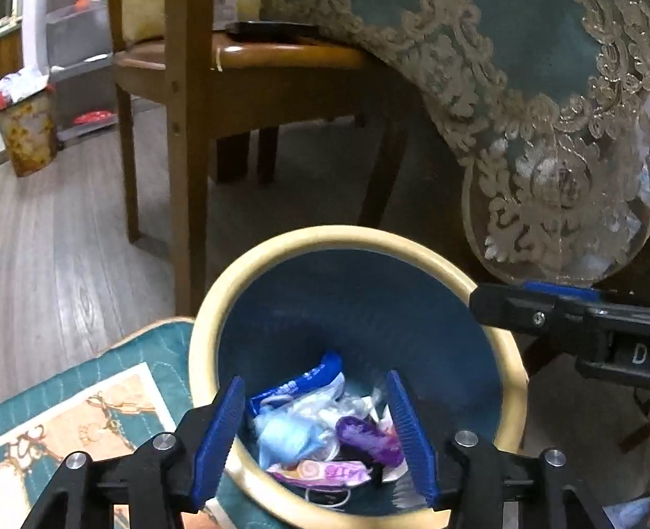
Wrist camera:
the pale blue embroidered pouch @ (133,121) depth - Not in frame
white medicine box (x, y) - Not in the image
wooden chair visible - Y
